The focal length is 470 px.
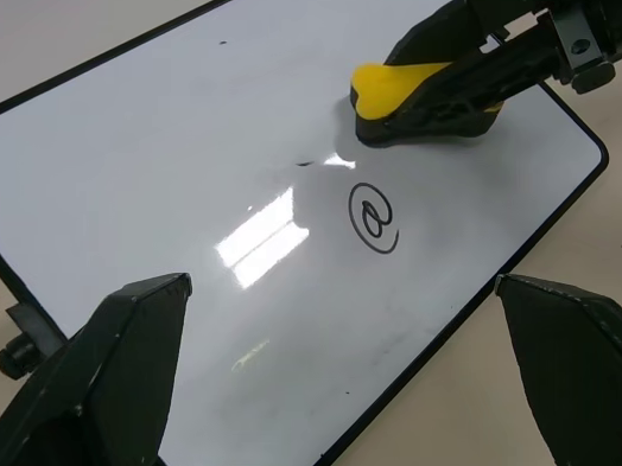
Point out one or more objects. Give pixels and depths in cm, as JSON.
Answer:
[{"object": "swirl", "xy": [375, 218], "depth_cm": 21.4}]

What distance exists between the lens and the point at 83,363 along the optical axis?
2.49 inches

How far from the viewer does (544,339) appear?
87 mm

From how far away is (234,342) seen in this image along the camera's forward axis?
0.179 metres

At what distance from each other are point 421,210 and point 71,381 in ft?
0.604

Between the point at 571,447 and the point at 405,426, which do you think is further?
the point at 405,426

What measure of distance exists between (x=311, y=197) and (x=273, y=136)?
0.034 m

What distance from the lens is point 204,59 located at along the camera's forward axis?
226 millimetres

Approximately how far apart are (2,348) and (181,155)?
0.330 ft

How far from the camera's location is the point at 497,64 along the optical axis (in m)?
0.183

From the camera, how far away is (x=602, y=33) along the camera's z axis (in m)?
0.168

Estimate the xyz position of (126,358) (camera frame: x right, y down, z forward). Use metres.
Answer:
(-0.027, 0.019, 0.068)

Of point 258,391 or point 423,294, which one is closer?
point 258,391

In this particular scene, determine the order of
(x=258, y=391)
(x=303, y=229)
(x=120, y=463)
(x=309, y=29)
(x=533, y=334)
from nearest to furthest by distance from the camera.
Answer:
(x=120, y=463), (x=533, y=334), (x=258, y=391), (x=303, y=229), (x=309, y=29)

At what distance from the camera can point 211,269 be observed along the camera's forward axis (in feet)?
0.617

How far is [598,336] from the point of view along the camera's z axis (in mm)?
71

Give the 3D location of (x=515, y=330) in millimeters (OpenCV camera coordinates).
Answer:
(44, 21, 99)

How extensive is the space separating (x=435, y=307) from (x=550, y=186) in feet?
0.331
